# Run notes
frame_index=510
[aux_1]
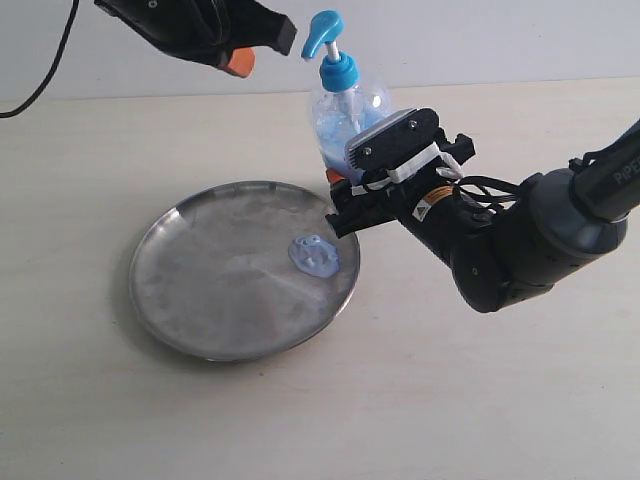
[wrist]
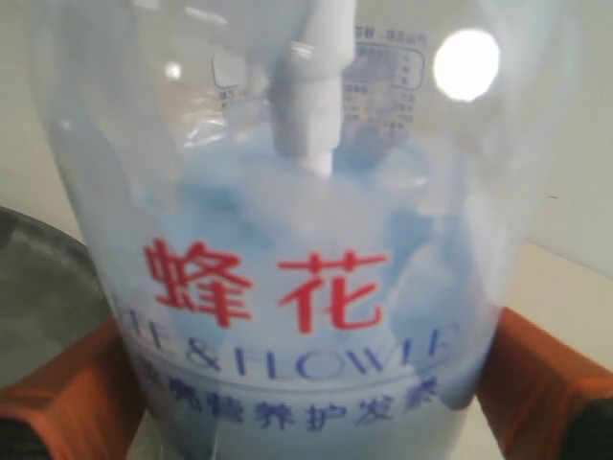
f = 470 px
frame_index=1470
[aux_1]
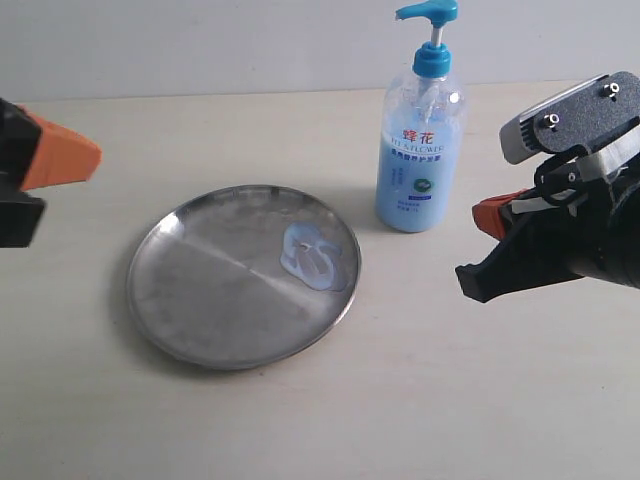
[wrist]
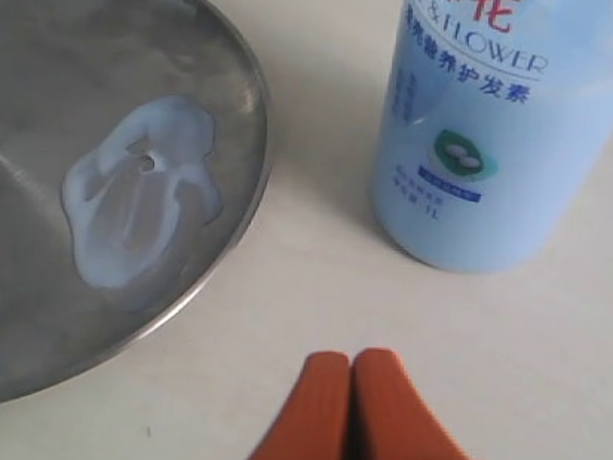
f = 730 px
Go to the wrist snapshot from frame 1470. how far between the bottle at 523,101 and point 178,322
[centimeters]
16.8 centimeters.
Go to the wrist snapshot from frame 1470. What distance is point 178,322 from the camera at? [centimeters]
31.2 centimeters.
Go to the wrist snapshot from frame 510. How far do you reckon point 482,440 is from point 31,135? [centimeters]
34.5 centimeters.
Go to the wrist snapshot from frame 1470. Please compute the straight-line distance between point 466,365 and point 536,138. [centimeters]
10.7 centimeters.
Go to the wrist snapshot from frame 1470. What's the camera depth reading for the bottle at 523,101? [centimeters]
22.8 centimeters.
